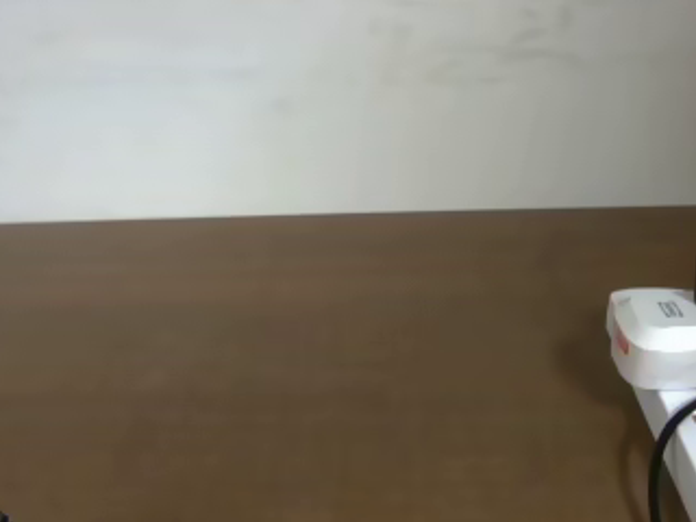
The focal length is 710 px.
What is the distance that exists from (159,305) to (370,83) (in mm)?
245

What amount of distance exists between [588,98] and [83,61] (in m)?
0.41

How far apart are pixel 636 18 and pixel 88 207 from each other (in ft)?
1.60

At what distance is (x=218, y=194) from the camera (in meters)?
0.63

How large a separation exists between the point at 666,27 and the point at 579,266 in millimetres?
202

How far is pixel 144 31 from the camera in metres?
0.57

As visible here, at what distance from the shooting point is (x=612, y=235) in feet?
1.86

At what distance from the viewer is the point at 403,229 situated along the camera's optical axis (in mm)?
599

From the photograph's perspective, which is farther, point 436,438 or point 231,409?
point 231,409

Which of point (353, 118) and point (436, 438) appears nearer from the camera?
point (436, 438)

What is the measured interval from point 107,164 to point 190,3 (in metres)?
0.16

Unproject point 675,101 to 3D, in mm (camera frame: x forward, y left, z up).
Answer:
(575, -268, 130)

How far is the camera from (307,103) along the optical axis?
1.937 ft

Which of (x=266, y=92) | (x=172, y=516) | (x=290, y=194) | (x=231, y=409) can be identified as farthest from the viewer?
(x=290, y=194)

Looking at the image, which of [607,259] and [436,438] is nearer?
[436,438]

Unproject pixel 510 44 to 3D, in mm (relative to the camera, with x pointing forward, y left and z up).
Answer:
(562, -128, 170)

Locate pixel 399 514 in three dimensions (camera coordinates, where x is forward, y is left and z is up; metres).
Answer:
(0.318, -0.024, -0.116)

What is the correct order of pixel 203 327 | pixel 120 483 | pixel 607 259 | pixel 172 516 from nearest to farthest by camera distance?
pixel 172 516 < pixel 120 483 < pixel 203 327 < pixel 607 259

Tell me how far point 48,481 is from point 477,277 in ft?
1.02

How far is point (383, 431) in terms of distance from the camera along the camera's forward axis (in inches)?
14.56

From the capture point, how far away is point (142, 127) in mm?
607

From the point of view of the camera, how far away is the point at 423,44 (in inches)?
22.26

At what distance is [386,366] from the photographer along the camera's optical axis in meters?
0.42
